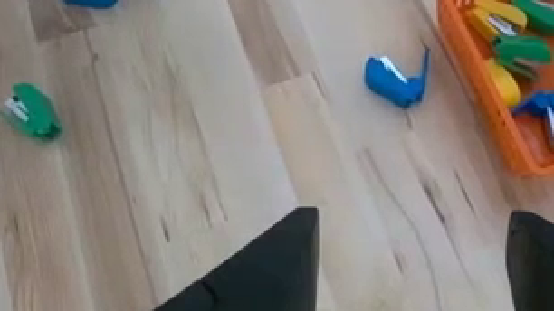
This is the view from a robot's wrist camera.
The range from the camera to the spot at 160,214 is 38 cm.
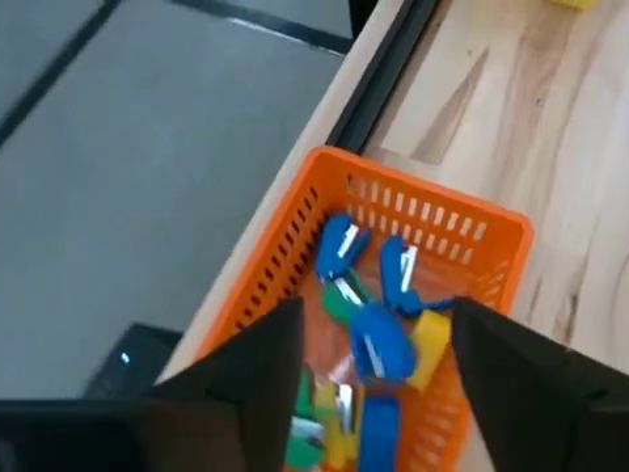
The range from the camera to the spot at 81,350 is 117 cm.
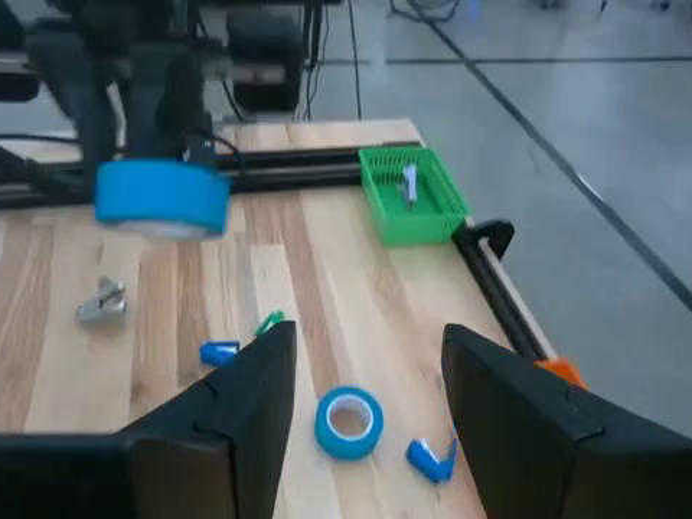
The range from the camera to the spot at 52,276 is 52 cm.
